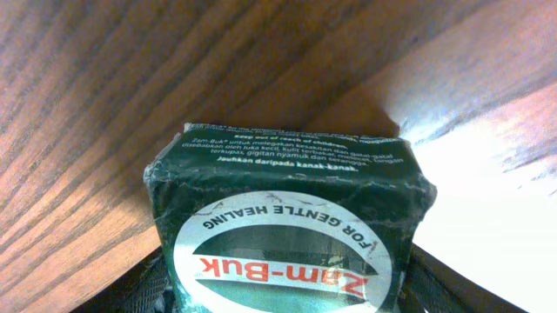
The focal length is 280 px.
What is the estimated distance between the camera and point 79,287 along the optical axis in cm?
12.9

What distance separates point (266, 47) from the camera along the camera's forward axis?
0.07 meters

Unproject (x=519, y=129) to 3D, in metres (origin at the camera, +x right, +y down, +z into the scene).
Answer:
(0.063, -0.007, 0.073)

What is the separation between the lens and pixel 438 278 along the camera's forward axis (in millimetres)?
62

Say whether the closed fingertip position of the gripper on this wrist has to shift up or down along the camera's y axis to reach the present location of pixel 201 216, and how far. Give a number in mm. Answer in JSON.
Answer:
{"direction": "up", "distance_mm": 21}

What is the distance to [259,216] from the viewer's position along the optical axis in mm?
65

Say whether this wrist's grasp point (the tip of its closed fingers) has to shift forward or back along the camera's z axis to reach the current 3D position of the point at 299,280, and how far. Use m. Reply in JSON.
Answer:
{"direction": "back", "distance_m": 0.022}

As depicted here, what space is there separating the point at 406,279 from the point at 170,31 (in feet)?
0.29

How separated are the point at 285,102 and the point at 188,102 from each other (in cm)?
2.7

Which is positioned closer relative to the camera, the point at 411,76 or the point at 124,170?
the point at 411,76

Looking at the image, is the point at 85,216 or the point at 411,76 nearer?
the point at 411,76

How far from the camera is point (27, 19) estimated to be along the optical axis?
0.244 ft

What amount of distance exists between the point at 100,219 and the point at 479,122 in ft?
0.42

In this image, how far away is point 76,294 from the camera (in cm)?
13.2

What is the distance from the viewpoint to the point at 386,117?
7.6 centimetres

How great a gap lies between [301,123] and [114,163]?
64 millimetres

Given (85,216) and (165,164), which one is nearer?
(165,164)

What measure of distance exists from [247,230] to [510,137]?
73 millimetres

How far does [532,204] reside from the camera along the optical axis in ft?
0.27

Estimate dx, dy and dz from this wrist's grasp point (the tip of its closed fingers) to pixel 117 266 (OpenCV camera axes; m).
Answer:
(-0.067, 0.012, 0.024)

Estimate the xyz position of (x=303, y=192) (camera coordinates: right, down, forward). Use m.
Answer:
(0.006, 0.008, 0.062)

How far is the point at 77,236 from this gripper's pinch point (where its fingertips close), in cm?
8.2

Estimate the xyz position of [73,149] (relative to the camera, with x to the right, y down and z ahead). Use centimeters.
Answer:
(-6.7, -0.2, 9.3)

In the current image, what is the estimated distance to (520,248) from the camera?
90 mm
